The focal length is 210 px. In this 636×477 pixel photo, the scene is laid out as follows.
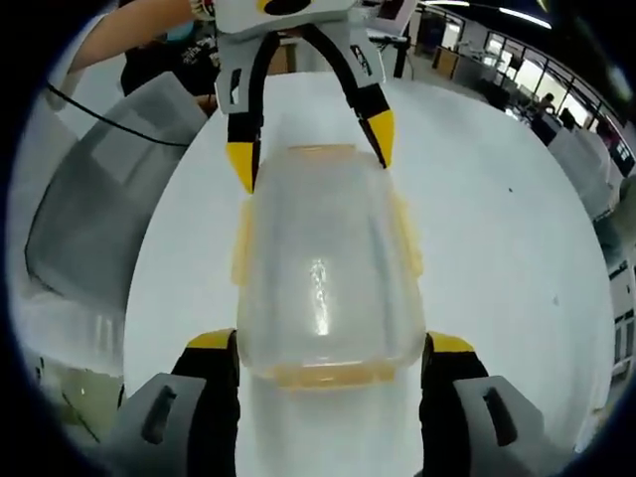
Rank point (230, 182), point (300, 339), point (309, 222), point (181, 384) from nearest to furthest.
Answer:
point (181, 384) → point (300, 339) → point (309, 222) → point (230, 182)

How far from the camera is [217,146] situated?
0.295 meters

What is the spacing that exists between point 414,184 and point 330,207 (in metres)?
0.142

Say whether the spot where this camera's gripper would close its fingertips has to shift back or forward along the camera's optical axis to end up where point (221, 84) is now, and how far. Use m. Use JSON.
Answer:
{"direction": "back", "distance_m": 0.026}

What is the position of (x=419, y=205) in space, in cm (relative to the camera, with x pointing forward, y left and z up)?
(23.4, -11.3, 4.5)

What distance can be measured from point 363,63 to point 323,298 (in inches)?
6.80

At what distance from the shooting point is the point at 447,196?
0.798 ft

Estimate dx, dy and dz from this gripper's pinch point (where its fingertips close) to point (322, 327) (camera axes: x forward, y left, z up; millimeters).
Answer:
(8, 14, -3)

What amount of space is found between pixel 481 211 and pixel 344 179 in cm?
20.6

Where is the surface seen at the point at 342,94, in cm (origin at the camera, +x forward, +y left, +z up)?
(39.0, -3.7, 33.2)

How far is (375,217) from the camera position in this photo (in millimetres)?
170

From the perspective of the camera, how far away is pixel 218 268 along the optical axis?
0.194 metres

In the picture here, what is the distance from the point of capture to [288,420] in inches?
5.03

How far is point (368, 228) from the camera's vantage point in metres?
0.168

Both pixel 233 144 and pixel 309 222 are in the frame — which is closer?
pixel 233 144

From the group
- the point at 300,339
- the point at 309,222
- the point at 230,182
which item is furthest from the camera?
the point at 230,182

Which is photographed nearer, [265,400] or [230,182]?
[265,400]

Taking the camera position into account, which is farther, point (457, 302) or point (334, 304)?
point (457, 302)

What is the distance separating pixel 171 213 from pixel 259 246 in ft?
0.587

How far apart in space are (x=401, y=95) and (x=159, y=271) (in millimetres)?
600

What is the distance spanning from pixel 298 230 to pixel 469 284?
0.185m

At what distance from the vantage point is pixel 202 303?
6.89 inches

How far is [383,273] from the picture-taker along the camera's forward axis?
151 mm

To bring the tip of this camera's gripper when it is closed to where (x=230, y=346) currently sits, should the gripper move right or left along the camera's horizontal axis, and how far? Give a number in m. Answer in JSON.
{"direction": "left", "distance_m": 0.057}

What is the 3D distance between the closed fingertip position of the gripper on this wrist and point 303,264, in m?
0.057

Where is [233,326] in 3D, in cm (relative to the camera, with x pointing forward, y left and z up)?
(16.7, 8.4, -7.7)

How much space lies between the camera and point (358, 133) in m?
0.304
